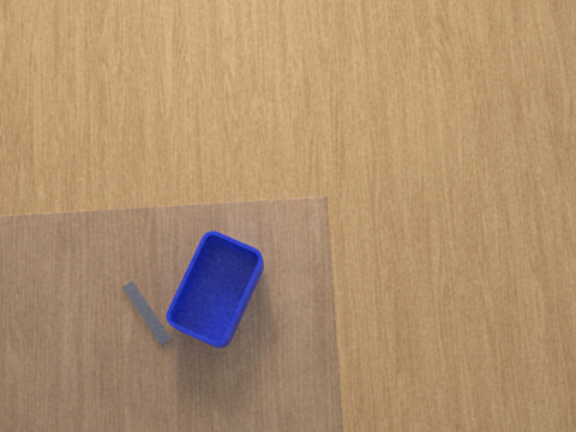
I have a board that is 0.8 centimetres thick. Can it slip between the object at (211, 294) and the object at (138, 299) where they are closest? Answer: yes
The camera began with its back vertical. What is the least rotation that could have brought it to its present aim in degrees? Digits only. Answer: 76
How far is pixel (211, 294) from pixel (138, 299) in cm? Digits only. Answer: 10.3
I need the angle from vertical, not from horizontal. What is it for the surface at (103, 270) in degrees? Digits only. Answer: 90
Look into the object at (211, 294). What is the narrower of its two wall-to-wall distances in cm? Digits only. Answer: 7.8
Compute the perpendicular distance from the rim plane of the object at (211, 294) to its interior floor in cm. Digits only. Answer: 4.8
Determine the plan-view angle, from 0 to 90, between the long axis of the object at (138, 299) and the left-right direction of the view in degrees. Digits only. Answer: 55
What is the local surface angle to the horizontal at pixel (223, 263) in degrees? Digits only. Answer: 0
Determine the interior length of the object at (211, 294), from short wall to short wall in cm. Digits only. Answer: 13.1
